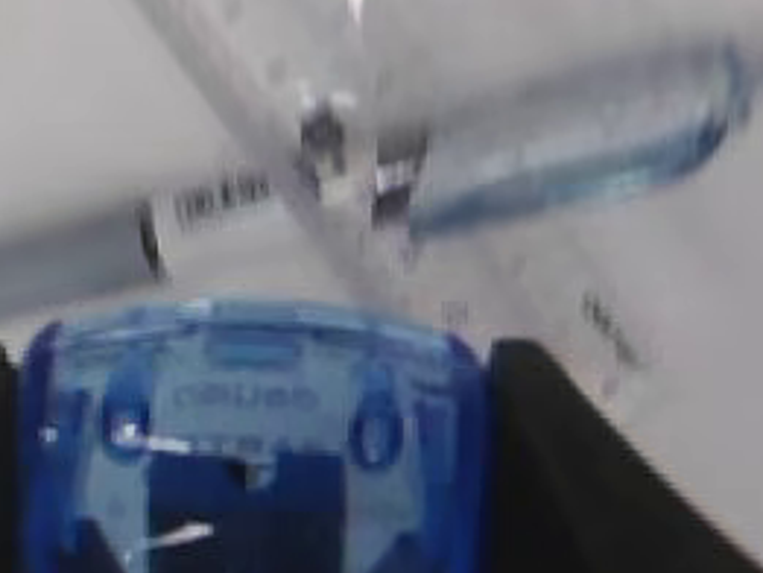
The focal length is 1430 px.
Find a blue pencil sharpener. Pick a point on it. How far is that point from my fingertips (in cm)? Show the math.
Where the fingertips would meet: pixel (238, 384), depth: about 12.1 cm
Blue pencil sharpener: pixel (247, 542), depth: about 10.4 cm
Forward = object depth - fingertip depth = 10.4 - 12.1 = -1.7 cm
Right of the fingertips: about 0.1 cm
Down from the fingertips: about 0.8 cm
Total distance = sqrt(forward^2 + right^2 + down^2) = sqrt((-1.7)^2 + 0.1^2 + 0.8^2) = 1.9 cm
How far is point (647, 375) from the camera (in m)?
0.202
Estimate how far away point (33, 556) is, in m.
0.105
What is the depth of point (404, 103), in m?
0.199
